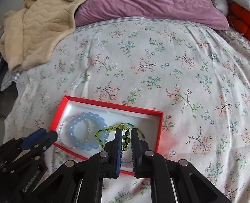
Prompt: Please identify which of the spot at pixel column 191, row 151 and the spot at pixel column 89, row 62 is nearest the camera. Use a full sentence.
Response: Comparing the spot at pixel column 191, row 151 with the spot at pixel column 89, row 62, the nearer to the camera is the spot at pixel column 191, row 151.

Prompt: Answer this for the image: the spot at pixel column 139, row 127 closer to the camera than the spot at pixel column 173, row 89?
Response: yes

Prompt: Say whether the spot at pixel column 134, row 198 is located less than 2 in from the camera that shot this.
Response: no

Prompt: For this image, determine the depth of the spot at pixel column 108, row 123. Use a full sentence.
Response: By my estimate, the spot at pixel column 108, row 123 is 6.9 in from the camera.

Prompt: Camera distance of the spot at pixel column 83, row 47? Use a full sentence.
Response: The range from the camera to the spot at pixel column 83, row 47 is 12.3 in.

